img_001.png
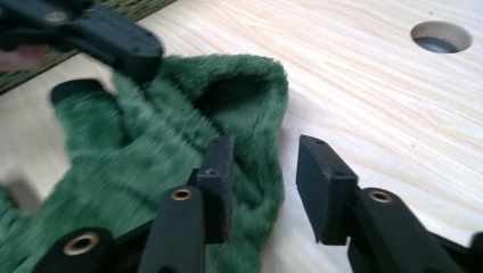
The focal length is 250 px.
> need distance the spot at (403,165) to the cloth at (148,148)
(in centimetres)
16.8 centimetres
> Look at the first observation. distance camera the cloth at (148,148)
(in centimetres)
14.0 centimetres
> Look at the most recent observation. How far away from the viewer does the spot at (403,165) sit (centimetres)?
17.0 centimetres
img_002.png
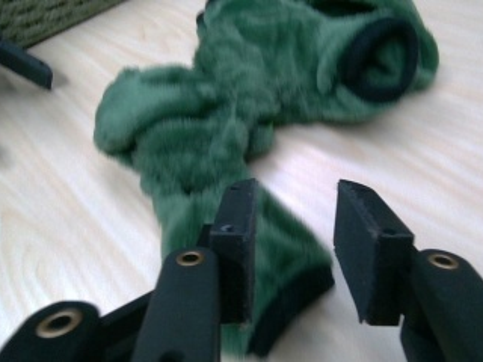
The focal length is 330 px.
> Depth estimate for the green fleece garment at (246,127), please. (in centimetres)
18.3 centimetres
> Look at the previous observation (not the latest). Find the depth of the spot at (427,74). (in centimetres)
21.0 centimetres
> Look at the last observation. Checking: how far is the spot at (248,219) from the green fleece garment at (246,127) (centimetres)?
11.1 centimetres
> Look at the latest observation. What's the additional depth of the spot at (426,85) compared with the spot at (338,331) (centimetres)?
7.2 centimetres
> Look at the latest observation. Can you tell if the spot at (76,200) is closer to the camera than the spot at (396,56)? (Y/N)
N
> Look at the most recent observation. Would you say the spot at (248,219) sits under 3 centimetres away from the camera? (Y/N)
N
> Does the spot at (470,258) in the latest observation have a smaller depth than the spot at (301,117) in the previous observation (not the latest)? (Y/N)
Y
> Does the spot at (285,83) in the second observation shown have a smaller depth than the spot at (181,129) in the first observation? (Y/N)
N
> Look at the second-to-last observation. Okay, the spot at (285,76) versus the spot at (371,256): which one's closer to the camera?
the spot at (371,256)
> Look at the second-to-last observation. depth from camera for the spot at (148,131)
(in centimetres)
14.2 centimetres
